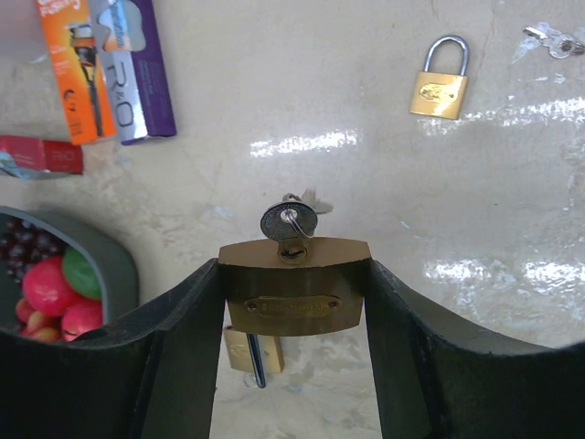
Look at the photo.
[request] which of the brass padlock located at (292, 306) and the small shut padlock located at (440, 87) does the camera see from farther away
[reply] In terms of distance to the camera, between the brass padlock located at (292, 306) and the small shut padlock located at (440, 87) the larger belongs to the small shut padlock.
[request] I'm wondering how far pixel (328, 30) is from the key located at (289, 222). Report lengths in millimetres.
[reply] Going straight from the key located at (289, 222) to pixel (328, 30) covers 240 mm.
[request] What's the extra depth of pixel (175, 16) beyond the key located at (289, 222)? Report lengths in millimetres.
[reply] The depth offset of pixel (175, 16) relative to the key located at (289, 222) is 234 mm.
